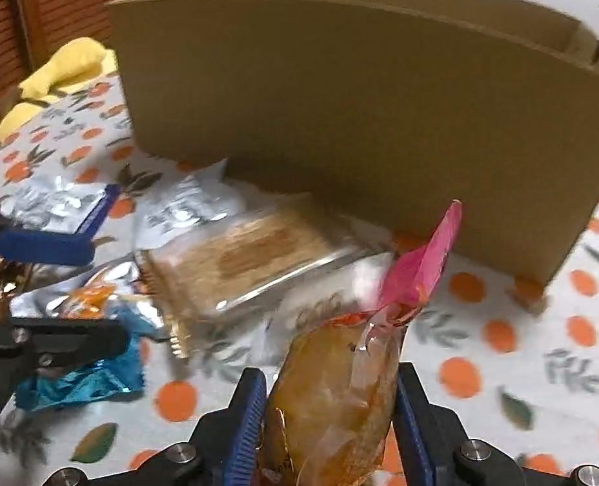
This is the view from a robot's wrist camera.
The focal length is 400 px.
i need the depth for the cardboard box at (369, 106)
Tell me briefly.
Looks like 17.5 cm.
Could you figure out which of the spot at (572, 131) and the spot at (299, 439) is farther away? Tell me briefly.
The spot at (572, 131).
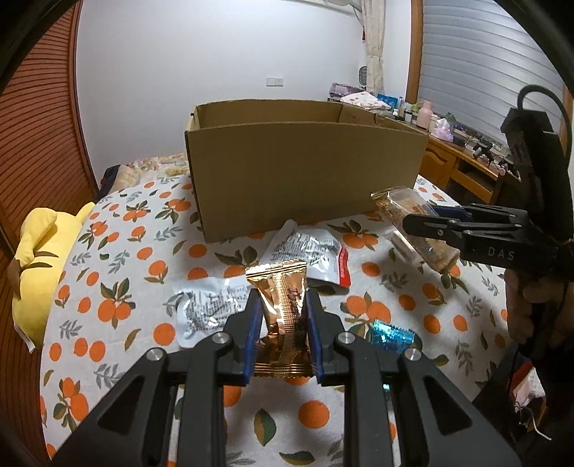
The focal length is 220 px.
i need the depth for the blue wrapper at (391, 338)
Tell me briefly.
Looks like 14.1 cm.
Could you figure out which of the spot at (378, 112) and the spot at (310, 389) is farther away? Tell me briefly.
The spot at (378, 112).
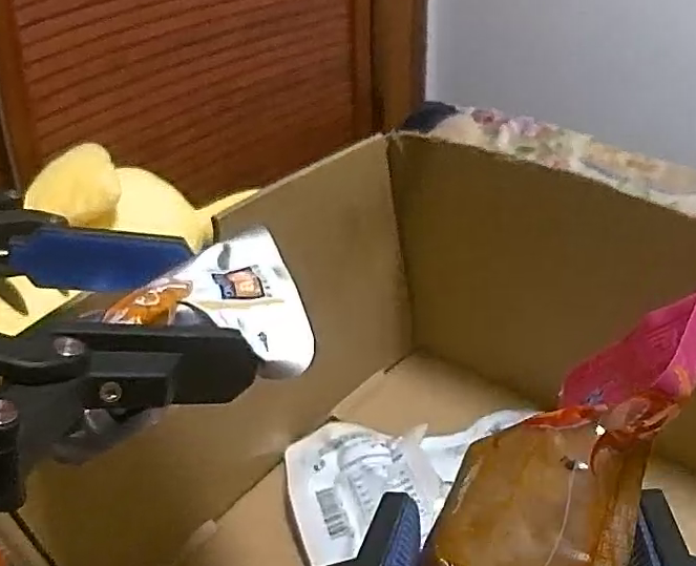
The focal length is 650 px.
i need the depth for the spot at (551, 526)
Tell me briefly.
Looks like 8.9 cm.
Could you figure out which of the silver-and-orange packet at (244, 298) and the spot at (335, 130) is farther away? Tell me briefly.
The spot at (335, 130).
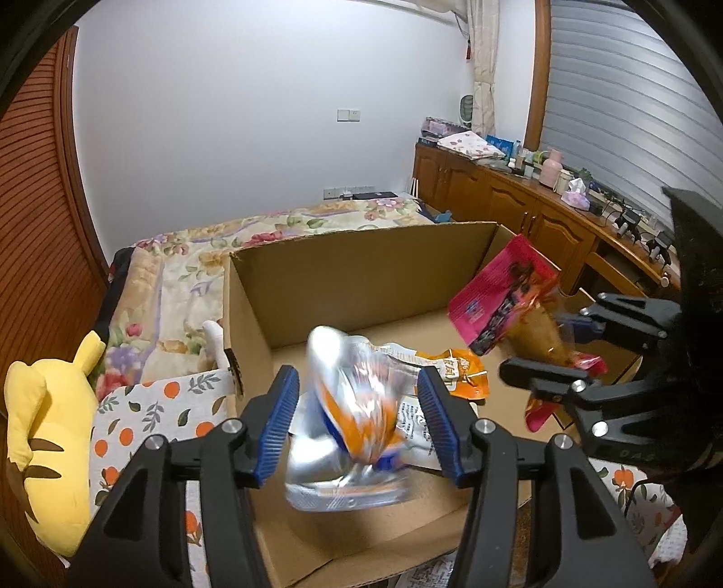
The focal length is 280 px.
i need the depth for the pink-edged packet at (502, 303)
Tell me briefly.
Looks like 15.7 cm.
Could you figure out which of the blurred silver-and-orange packet at (348, 421) and the orange pouch at (466, 371) is farther away? Tell me briefly.
The orange pouch.
